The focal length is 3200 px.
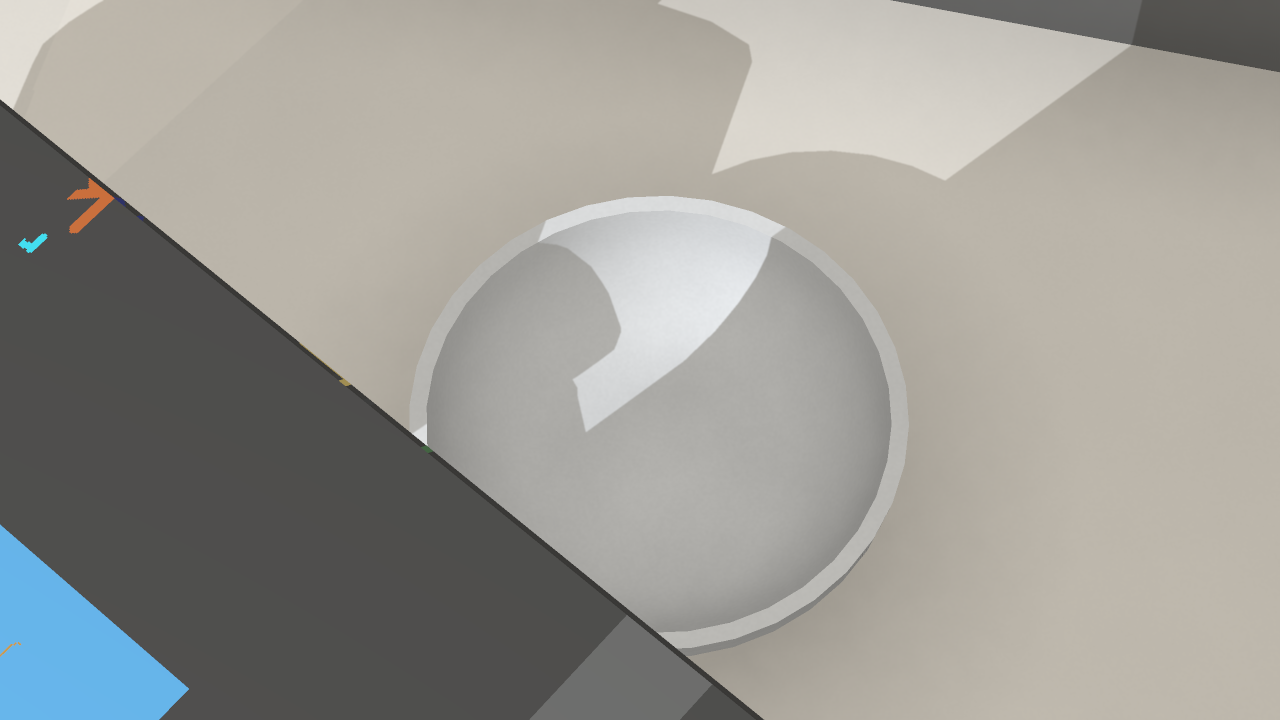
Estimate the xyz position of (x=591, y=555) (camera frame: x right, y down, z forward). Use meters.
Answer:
(-0.009, 0.035, 0.569)

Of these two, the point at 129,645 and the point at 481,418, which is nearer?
the point at 129,645

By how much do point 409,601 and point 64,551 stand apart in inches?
1.49

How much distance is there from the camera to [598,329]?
0.584 m

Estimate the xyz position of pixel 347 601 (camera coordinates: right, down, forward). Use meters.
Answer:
(-0.031, 0.026, 0.341)

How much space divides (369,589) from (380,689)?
0.011 m

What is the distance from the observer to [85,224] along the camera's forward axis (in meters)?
0.361

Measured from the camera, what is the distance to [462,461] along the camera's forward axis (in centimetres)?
56.6

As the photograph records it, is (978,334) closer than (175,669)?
No

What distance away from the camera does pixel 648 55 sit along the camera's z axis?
0.618m

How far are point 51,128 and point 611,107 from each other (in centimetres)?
10.7

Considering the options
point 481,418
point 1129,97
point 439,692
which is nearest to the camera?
point 439,692

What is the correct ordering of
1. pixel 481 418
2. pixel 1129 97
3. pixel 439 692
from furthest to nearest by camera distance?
pixel 1129 97
pixel 481 418
pixel 439 692

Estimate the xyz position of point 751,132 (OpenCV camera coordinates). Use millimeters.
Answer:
(21, -43, 611)

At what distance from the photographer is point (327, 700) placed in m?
0.336

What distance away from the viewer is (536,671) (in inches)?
13.26

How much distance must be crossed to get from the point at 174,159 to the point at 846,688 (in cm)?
16.5

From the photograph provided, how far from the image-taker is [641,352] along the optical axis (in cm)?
58.5

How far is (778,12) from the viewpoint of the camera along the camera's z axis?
0.622 m

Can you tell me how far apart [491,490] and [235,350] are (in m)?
0.218

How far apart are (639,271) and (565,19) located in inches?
2.61

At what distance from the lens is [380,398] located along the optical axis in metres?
0.587
